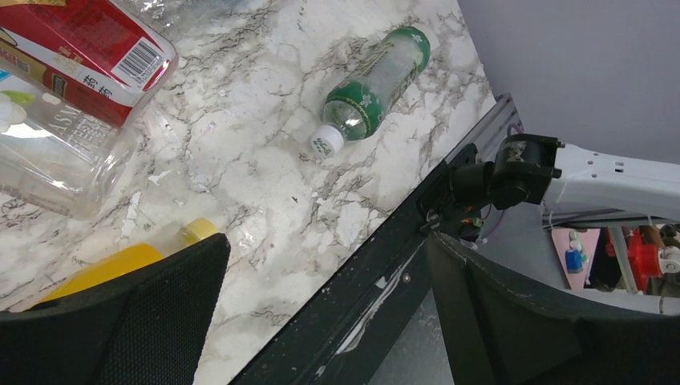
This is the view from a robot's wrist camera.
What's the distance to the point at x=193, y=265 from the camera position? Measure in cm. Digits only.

11.4

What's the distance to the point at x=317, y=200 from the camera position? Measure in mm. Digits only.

377

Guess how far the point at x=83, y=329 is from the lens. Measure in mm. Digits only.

66

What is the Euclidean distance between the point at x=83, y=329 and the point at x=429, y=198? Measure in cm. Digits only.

46.7

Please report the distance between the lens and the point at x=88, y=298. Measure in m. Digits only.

0.078

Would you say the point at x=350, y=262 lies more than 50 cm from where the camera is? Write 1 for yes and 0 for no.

0

